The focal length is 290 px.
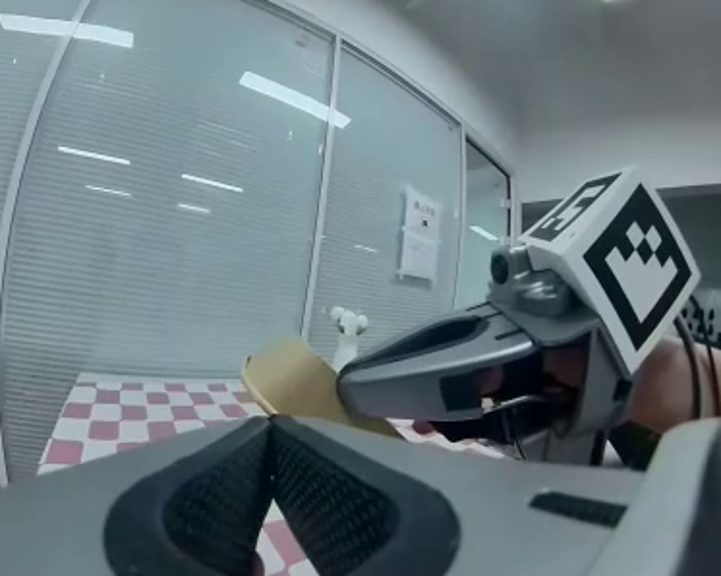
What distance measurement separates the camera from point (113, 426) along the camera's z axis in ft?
1.475

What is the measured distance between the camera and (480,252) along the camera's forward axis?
2.147 metres

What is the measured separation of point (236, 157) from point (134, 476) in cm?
106.0

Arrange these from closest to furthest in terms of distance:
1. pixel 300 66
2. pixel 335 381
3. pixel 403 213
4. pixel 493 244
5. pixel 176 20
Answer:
pixel 335 381 < pixel 176 20 < pixel 300 66 < pixel 403 213 < pixel 493 244

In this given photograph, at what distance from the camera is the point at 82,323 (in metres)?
0.608

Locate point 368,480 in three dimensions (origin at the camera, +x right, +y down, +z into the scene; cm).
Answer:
(0.4, 4.9, 7.0)

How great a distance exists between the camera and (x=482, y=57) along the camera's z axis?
83.76 inches

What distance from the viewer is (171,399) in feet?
2.172

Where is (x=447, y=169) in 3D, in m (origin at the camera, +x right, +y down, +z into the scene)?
(0.562, -0.714, 1.786)

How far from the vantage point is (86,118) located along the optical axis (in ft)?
1.785

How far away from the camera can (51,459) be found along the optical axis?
276 millimetres

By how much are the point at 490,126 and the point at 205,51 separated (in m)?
2.214

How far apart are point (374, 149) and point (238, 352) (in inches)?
43.33

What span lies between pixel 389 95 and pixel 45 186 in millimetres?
1607

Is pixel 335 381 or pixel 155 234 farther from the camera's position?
pixel 155 234

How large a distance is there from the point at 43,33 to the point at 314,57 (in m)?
1.108

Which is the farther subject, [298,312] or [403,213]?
[403,213]

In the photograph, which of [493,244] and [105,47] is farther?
[493,244]

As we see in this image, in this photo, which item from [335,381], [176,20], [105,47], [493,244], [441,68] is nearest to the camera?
[335,381]

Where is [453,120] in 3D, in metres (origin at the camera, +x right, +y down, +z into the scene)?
(0.671, -1.082, 1.844)

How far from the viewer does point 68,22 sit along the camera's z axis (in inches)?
16.52

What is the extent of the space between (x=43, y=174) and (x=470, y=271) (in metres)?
2.291

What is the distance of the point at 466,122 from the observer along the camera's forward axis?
196.3cm
